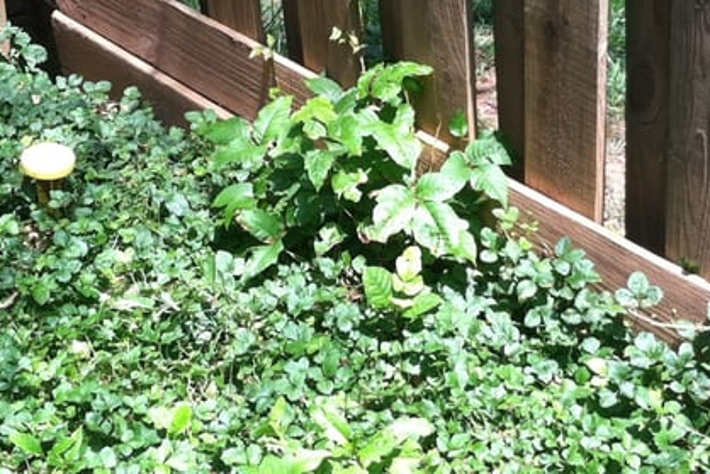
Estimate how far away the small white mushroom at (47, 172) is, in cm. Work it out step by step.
Edge pixels: (73, 151), (36, 195)
Actual span ~ 14.9 cm
Span in pixels = sqrt((73 - 36)**2 + (195 - 151)**2) = 57 px
Focal length ~ 1310 px
Distance from the camera = focal length * actual span / span in pixels = 1310 * 14.9 / 57 = 342.4 cm
